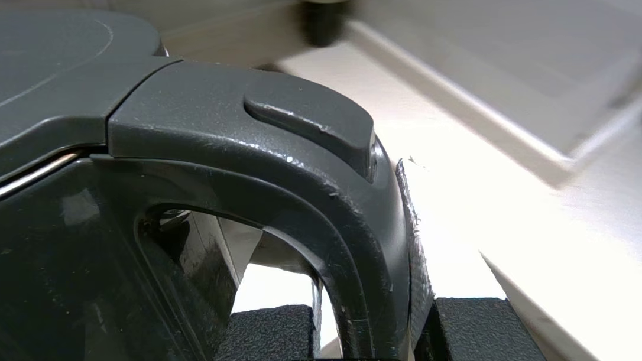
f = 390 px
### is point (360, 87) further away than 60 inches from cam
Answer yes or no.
no

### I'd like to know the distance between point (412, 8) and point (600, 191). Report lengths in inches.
approximately 16.2 inches

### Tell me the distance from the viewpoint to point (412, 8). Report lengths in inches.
approximately 25.7 inches

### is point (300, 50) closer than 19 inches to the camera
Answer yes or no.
no

